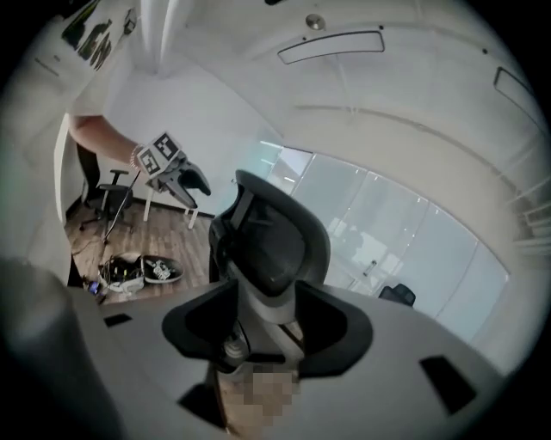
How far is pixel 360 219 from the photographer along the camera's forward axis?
6.095 ft

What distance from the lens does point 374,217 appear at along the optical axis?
1.726m

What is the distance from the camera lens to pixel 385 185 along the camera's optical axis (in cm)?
166.4

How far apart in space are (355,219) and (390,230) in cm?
57.3

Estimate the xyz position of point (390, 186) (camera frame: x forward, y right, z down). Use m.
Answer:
(1.610, 1.832, -0.509)

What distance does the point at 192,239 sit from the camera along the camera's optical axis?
1860 millimetres

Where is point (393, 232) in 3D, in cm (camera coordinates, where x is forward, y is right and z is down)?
(152.0, 175.9, 19.6)

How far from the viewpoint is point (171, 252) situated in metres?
1.382

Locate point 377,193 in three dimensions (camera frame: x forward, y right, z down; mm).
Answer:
(1734, 1652, -407)

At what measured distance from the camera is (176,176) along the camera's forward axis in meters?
0.267

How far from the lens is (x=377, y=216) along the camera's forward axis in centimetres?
169.4

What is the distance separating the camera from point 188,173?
308mm

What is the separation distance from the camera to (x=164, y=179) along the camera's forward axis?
0.245m
